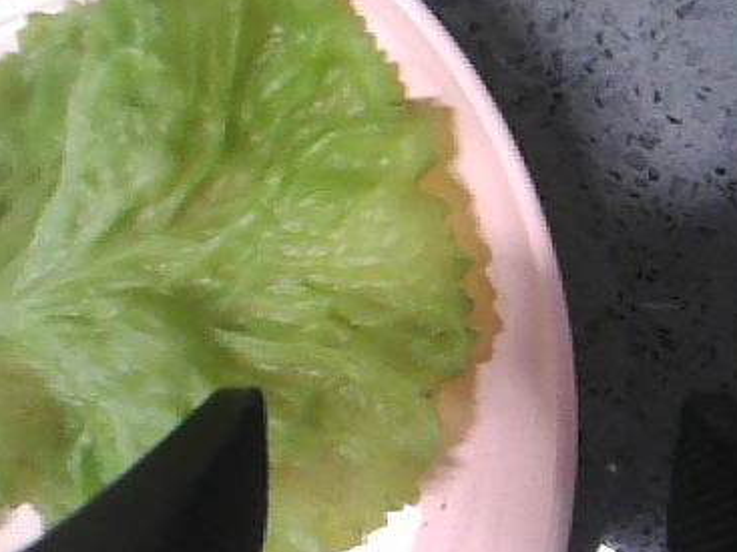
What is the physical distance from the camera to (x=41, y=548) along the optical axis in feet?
0.282

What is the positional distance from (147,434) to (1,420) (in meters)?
0.032

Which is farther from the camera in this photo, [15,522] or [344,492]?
[15,522]

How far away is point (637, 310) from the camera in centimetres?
17.1

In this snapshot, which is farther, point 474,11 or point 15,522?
point 15,522

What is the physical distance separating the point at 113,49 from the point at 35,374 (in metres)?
0.061

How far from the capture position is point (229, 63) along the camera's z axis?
178 mm

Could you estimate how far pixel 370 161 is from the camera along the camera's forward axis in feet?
0.565

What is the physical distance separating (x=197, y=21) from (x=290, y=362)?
0.062 m

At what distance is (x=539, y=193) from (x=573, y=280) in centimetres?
1.7

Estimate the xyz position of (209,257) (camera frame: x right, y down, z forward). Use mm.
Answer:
(-28, -3, 184)

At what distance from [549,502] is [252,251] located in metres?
0.068

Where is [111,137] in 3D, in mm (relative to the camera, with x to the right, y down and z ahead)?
(-45, -25, 183)

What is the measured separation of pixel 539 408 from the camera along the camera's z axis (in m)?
0.163

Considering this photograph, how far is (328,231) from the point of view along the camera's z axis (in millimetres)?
175

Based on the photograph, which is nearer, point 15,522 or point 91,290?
point 91,290

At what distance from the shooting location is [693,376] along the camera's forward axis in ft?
0.551

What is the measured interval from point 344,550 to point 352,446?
19mm

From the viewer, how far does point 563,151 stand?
0.576ft

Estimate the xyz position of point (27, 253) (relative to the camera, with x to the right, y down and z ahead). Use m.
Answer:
(-0.062, -0.004, 0.191)

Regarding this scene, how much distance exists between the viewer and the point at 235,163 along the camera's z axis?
0.601 feet
